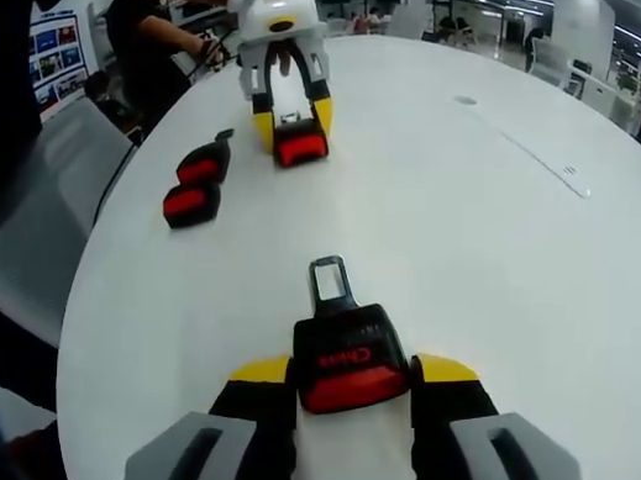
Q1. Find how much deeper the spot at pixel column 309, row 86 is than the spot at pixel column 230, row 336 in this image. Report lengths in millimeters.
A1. 105 millimetres

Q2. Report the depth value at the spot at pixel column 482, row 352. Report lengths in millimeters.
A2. 111 millimetres

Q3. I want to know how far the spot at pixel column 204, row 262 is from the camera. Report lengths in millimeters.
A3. 192 millimetres

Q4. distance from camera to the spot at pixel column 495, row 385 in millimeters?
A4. 97 millimetres

